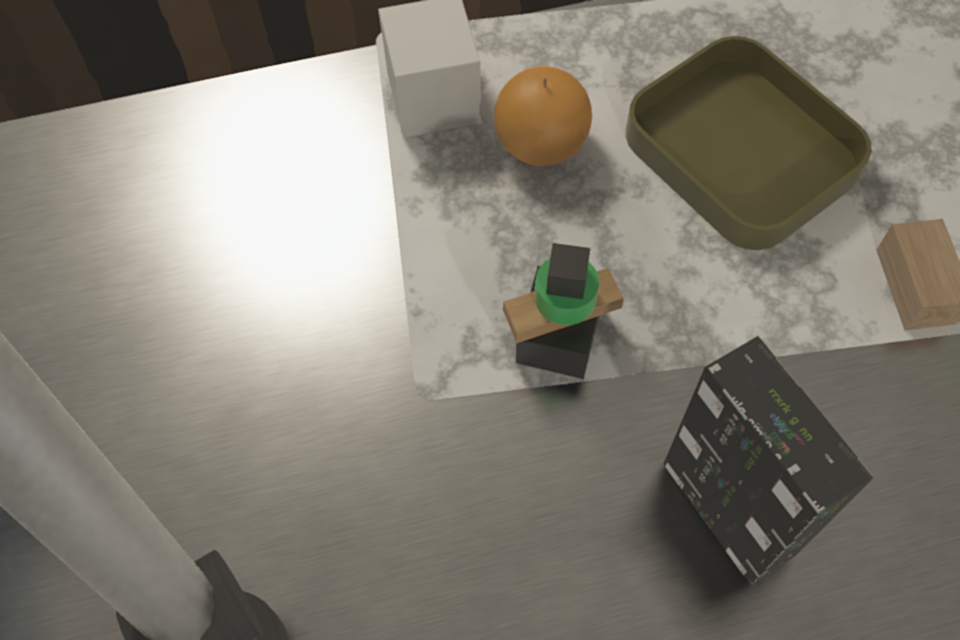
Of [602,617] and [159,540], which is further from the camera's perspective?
[602,617]

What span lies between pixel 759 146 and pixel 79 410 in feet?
1.90

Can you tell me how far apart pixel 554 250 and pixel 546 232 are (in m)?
0.13

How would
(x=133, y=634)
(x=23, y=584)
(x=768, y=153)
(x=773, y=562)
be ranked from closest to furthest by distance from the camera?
(x=133, y=634), (x=773, y=562), (x=23, y=584), (x=768, y=153)

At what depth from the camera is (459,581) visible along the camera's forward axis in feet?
2.31

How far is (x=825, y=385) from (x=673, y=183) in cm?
20.2

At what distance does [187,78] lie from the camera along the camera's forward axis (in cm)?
130.3

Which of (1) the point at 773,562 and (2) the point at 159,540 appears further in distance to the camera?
(1) the point at 773,562

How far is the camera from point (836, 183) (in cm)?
81.5

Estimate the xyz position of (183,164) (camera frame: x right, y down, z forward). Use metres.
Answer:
(-0.249, -0.130, 0.868)

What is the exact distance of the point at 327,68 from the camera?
91.5 centimetres

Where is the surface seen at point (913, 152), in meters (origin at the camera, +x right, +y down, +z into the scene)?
(0.362, -0.140, 0.865)

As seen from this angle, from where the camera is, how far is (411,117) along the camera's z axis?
856 mm

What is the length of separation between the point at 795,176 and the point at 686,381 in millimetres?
210

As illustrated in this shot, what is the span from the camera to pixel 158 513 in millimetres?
730

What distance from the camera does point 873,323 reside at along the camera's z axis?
791mm

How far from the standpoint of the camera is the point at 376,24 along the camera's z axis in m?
1.31
